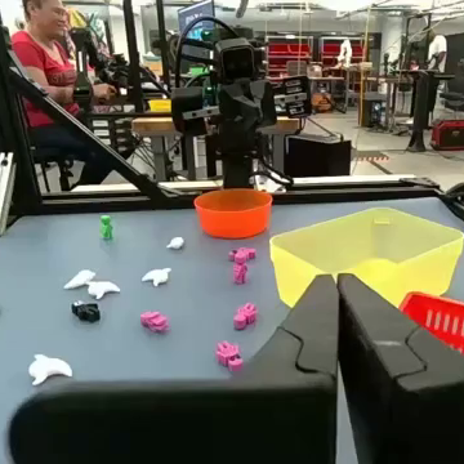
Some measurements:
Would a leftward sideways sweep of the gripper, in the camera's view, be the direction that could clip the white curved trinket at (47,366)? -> yes
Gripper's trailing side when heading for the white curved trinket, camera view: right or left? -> right
